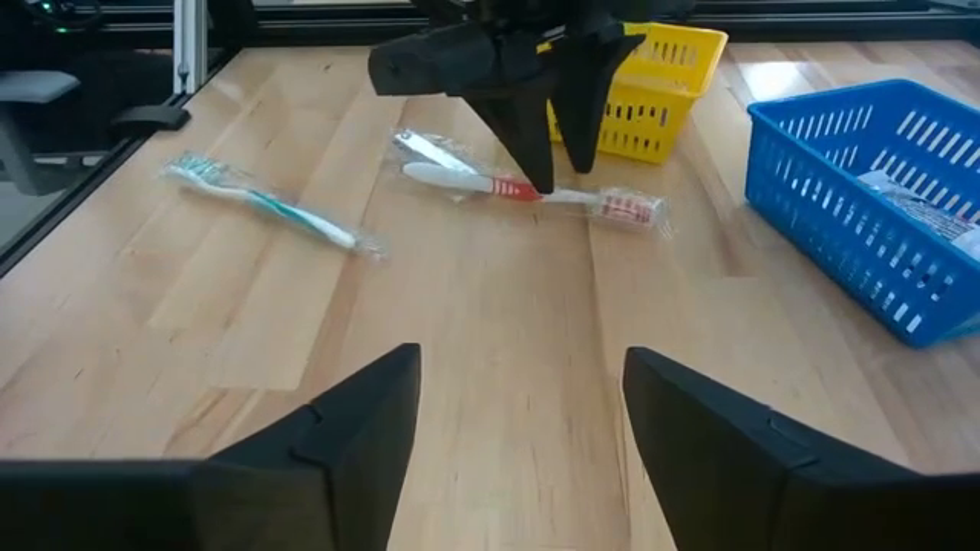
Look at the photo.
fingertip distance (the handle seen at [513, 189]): 8.4in
